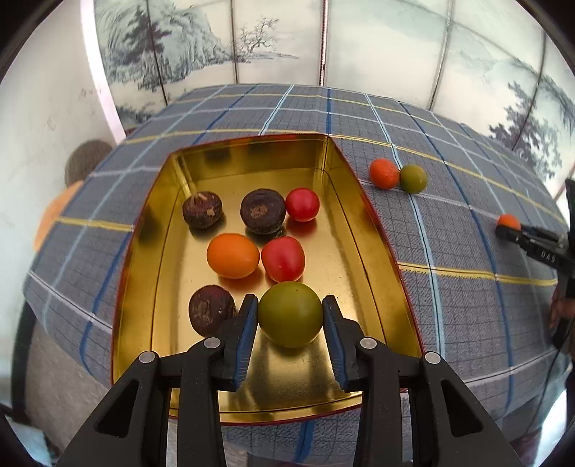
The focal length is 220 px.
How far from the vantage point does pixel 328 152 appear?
0.22 meters

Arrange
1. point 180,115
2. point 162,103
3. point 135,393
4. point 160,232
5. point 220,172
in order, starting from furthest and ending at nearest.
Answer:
1. point 162,103
2. point 180,115
3. point 220,172
4. point 160,232
5. point 135,393

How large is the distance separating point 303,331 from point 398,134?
1.281ft

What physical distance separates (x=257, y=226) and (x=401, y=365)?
0.483ft

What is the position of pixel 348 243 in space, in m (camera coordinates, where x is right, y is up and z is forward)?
(0.053, 0.000, 0.191)

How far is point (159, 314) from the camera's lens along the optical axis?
0.490 ft

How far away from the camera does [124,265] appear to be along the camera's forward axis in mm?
120

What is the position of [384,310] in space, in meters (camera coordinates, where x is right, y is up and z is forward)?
(0.067, -0.048, 0.140)

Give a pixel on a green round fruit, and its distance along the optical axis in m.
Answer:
(290,314), 0.105 m

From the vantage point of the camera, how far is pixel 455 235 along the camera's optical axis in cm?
20.0

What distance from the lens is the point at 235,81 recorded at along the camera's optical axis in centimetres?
92.5

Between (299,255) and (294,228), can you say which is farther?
(294,228)

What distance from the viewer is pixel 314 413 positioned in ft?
0.27

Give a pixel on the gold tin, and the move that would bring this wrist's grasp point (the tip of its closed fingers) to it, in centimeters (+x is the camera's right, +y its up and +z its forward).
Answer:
(252, 155), offset (-3.9, 13.1, 9.5)

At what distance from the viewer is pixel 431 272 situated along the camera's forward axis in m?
0.17

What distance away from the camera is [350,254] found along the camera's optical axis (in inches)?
7.26

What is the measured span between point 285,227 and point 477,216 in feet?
0.87

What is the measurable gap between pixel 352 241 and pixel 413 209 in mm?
97

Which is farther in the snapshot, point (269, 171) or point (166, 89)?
point (166, 89)
